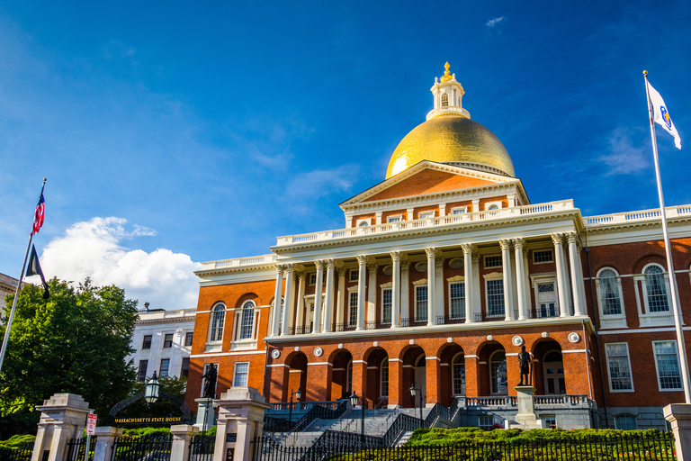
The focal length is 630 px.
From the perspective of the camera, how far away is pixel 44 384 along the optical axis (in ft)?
132

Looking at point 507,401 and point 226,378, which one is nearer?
point 507,401

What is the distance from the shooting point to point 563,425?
112 feet

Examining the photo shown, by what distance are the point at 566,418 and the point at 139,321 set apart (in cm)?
5036

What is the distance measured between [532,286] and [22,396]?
111ft

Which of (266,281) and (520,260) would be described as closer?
(520,260)

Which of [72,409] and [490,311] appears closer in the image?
[72,409]

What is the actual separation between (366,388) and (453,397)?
20.0 feet

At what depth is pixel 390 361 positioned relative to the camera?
42.8m

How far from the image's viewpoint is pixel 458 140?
54062 mm

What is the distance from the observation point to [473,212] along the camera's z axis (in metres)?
45.1

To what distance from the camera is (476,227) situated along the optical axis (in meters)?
43.5

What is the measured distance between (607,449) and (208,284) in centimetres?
4321

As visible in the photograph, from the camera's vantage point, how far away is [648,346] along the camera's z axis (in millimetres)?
39906

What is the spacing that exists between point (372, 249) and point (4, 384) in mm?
25711

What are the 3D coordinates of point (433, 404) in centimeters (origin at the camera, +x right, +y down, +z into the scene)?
(543, 1078, 3931)

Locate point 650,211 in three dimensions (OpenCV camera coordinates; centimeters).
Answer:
(2036, -129, 4244)

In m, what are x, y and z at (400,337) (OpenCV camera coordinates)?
(3.75, 7.22, 43.00)

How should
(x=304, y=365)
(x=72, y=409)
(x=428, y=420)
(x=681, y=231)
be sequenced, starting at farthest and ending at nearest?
1. (x=304, y=365)
2. (x=681, y=231)
3. (x=428, y=420)
4. (x=72, y=409)

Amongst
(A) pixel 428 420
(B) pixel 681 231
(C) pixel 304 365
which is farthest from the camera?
(C) pixel 304 365

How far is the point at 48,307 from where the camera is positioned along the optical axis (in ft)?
138

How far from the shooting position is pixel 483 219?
43.6 meters

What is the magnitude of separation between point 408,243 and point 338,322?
8.22 metres
